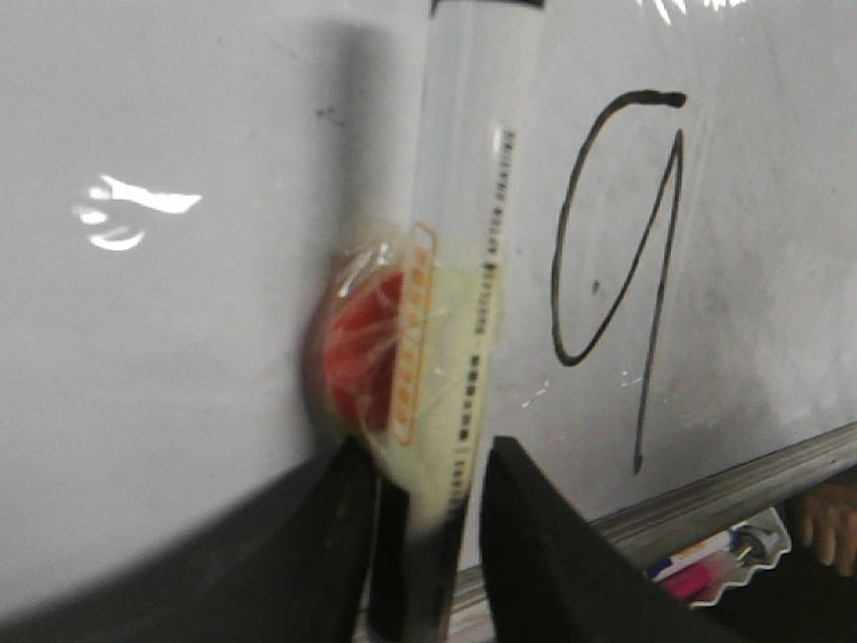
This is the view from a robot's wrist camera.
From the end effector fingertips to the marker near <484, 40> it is 0.073m.
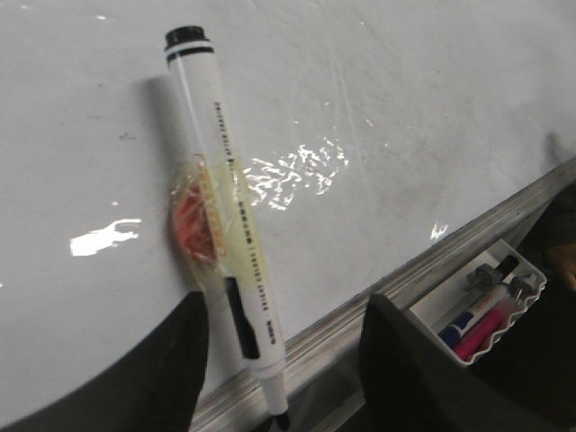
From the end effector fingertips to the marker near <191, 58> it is 0.088m.
